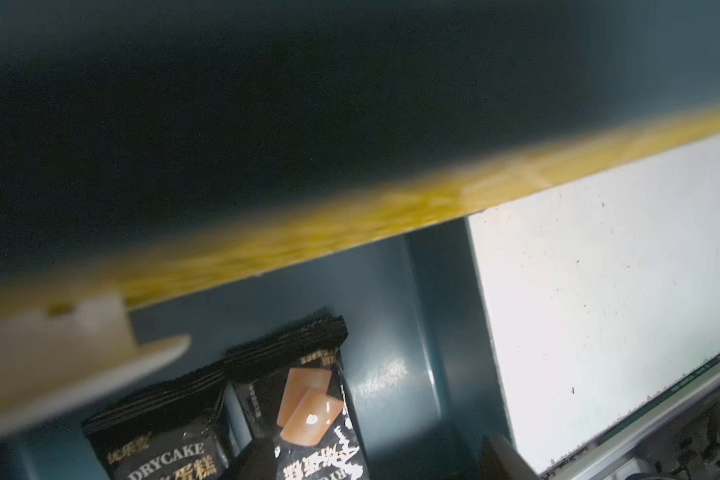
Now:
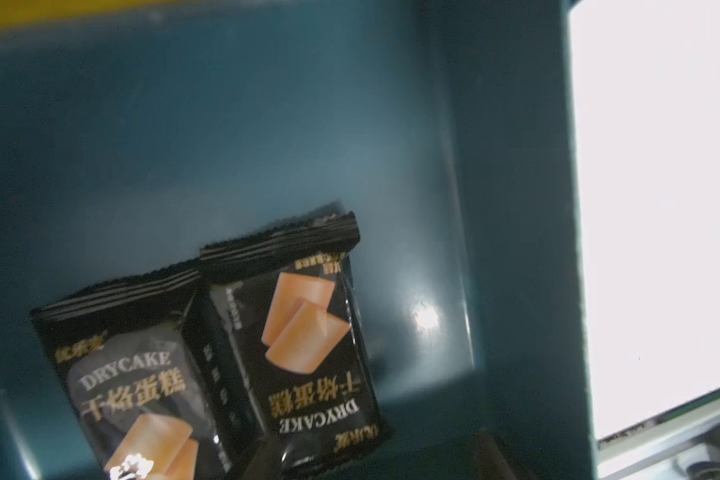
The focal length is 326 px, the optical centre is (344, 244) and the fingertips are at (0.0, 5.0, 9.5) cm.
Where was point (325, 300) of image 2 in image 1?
[325, 385]
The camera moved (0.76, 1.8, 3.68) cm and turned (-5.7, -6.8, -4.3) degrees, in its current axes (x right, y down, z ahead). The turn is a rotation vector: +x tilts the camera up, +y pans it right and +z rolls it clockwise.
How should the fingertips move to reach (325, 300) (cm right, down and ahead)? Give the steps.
In image 1: (325, 385)
Lens distortion: small, but non-square pixels can throw off triangulation
Depth ≈ 13.6 cm
Right of the camera = (x - centre x) × depth / focal length = (325 - 344) × 13.6 / 326 = -0.8 cm
Down from the camera = (y - centre y) × depth / focal length = (300 - 244) × 13.6 / 326 = 2.3 cm
Offset = (right, down, depth) - fingertips = (-0.8, 2.3, 13.6) - (0.0, 5.0, 9.5) = (-0.8, -2.7, 4.1) cm
Between the fingers? no
